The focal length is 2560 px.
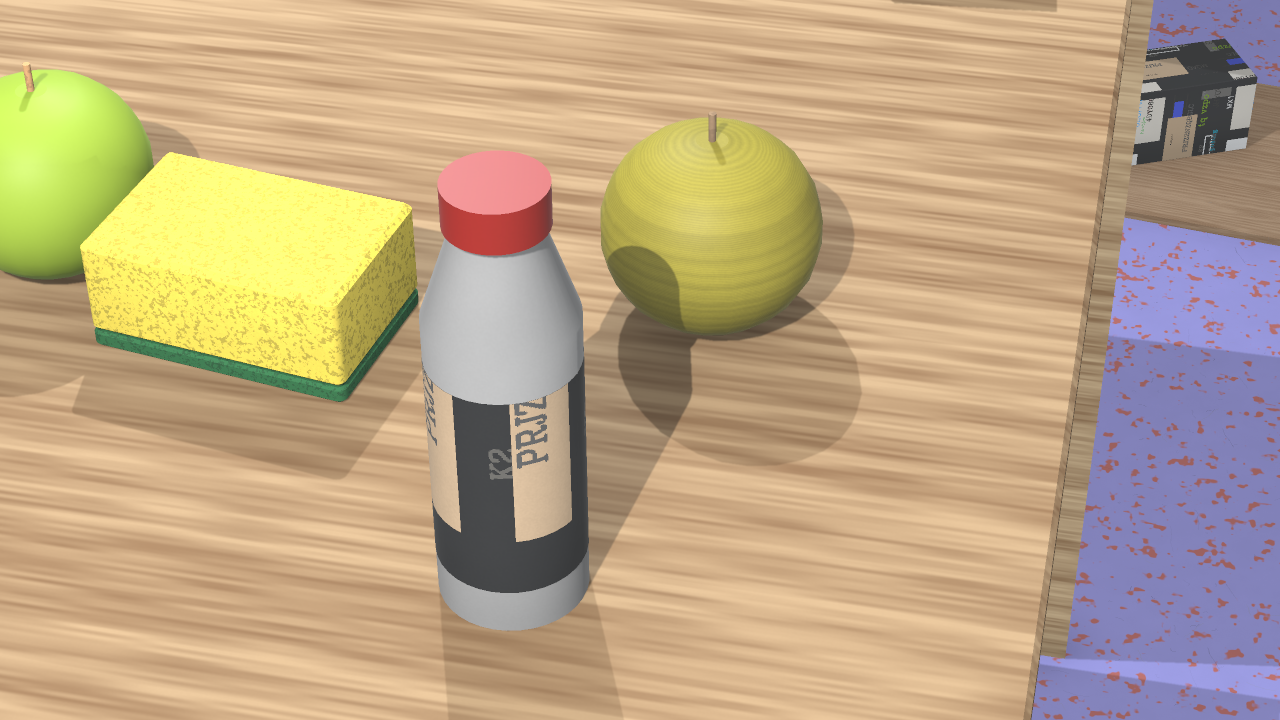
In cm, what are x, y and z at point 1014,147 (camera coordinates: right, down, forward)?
(13.7, -7.8, 94.1)

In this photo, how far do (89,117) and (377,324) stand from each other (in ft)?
0.39

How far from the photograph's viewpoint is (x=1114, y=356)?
2.06 m

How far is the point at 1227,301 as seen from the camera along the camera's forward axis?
2112 mm

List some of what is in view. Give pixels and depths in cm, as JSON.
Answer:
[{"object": "bottle", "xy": [505, 399], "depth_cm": 69.0}]

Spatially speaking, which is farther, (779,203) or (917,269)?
(917,269)

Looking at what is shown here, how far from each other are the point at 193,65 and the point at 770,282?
287 millimetres

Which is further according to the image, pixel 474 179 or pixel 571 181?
pixel 571 181

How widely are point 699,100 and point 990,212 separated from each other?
0.414 feet

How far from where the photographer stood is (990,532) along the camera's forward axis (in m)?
0.78

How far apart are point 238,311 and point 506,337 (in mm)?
166

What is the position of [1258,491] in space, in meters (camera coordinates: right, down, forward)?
(0.464, 0.099, 1.925)

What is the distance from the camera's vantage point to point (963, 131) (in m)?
0.95

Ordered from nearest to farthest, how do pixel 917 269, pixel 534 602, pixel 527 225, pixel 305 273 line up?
pixel 527 225 < pixel 534 602 < pixel 305 273 < pixel 917 269

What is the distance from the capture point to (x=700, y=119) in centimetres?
83.9

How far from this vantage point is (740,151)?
0.82 metres

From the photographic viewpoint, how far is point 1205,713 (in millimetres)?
1745

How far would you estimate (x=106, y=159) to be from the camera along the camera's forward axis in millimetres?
846
